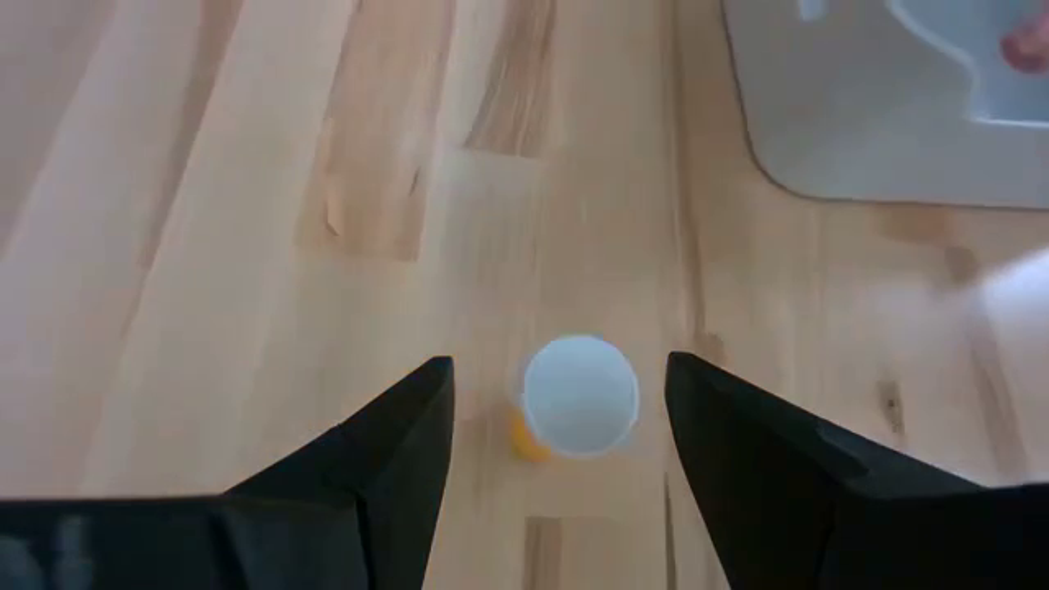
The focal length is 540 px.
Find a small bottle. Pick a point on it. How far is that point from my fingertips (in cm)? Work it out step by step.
Where the fingertips would meet: pixel (571, 383), depth: about 10.9 cm
Small bottle: pixel (582, 394), depth: about 11.7 cm
Ahead = object depth - fingertip depth = 11.7 - 10.9 = 0.8 cm
Right of the fingertips: about 0.3 cm
Down from the fingertips: about 0.4 cm
Straight-line distance = sqrt(ahead^2 + right^2 + down^2) = sqrt(0.8^2 + 0.3^2 + 0.4^2) = 0.9 cm
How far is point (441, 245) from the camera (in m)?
0.19
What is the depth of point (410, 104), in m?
0.21
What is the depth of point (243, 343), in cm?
17.1
